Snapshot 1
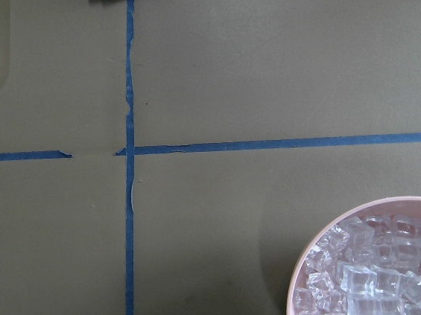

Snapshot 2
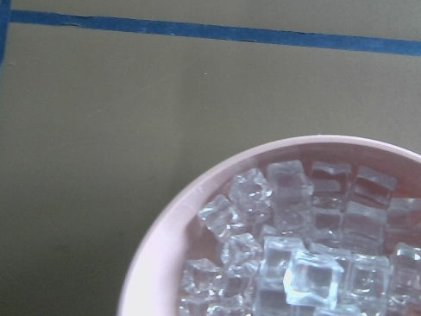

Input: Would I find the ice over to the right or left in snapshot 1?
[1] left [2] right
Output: [2]
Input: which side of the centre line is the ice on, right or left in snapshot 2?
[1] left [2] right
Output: [2]
